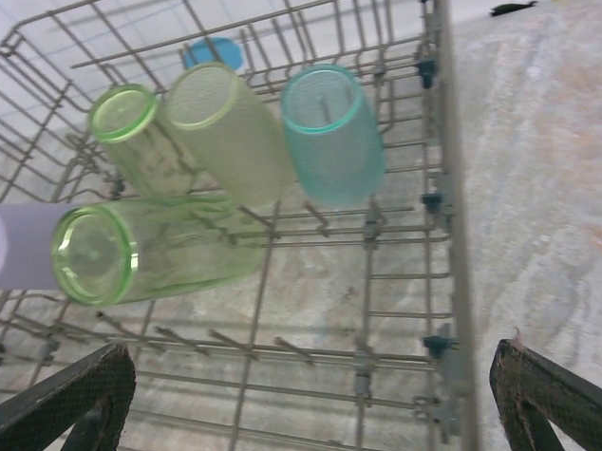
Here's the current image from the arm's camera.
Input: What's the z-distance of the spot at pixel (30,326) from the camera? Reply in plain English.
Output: The estimated depth of the spot at pixel (30,326) from the camera is 15.6 in.
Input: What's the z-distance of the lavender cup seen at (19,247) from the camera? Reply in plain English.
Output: The estimated depth of the lavender cup seen at (19,247) from the camera is 10.2 in.
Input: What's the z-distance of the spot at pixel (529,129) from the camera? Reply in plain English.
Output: The estimated depth of the spot at pixel (529,129) from the camera is 13.4 in.
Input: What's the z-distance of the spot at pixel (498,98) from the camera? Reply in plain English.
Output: The estimated depth of the spot at pixel (498,98) from the camera is 14.5 in.
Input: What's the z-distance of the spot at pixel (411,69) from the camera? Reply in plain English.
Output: The estimated depth of the spot at pixel (411,69) from the camera is 16.0 in.
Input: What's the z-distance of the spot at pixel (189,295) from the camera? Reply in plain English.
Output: The estimated depth of the spot at pixel (189,295) from the camera is 14.6 in.
